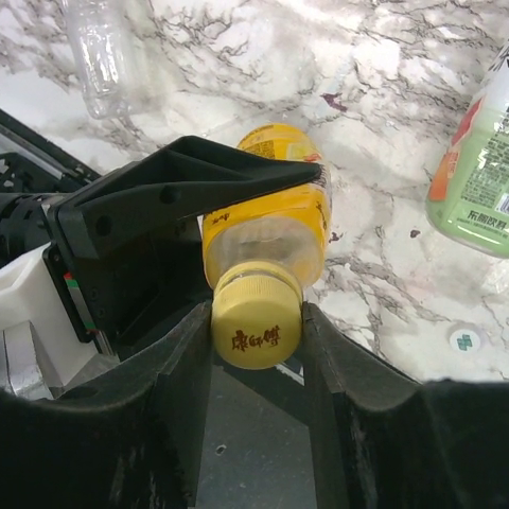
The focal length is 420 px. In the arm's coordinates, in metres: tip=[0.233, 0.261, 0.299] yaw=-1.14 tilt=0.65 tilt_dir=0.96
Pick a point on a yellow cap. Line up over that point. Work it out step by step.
Yellow cap: pixel (258, 296)
Going straight down, the gripper lands at: (260, 312)
Offset right in the image ~ 0.007 m
Offset up in the image ~ 0.013 m
Image right, in the arm's axes = (cos(yaw), sin(yaw)) = (cos(-1.14), sin(-1.14)) = (0.418, -0.909)
Image up, in the arm's axes = (-sin(yaw), cos(yaw)) = (0.909, 0.418)
Move = offset right * image right + offset up * image up = 0.007 * (0.418, -0.909) + 0.013 * (0.909, 0.418) = (0.015, -0.001) m
Goal = tip + move = (0.233, 0.261) + (0.015, -0.001) = (0.248, 0.260) m
Distance to move = sqrt(0.015**2 + (-0.001)**2) = 0.015 m
Lined up before the move (within 0.02 m)? 0.015 < 0.02, so yes
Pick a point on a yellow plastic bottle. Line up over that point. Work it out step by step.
Yellow plastic bottle: pixel (265, 243)
Going straight down, the gripper lands at: (260, 312)
Offset right in the image ~ -0.007 m
Offset up in the image ~ 0.018 m
Image right, in the arm's axes = (cos(yaw), sin(yaw)) = (cos(-1.14), sin(-1.14)) = (0.418, -0.909)
Image up, in the arm's axes = (-sin(yaw), cos(yaw)) = (0.909, 0.418)
Move = offset right * image right + offset up * image up = -0.007 * (0.418, -0.909) + 0.018 * (0.909, 0.418) = (0.013, 0.014) m
Goal = tip + move = (0.233, 0.261) + (0.013, 0.014) = (0.246, 0.275) m
Distance to move = sqrt(0.013**2 + 0.014**2) = 0.019 m
Lined up before the move (within 0.02 m)? 0.019 < 0.02, so yes
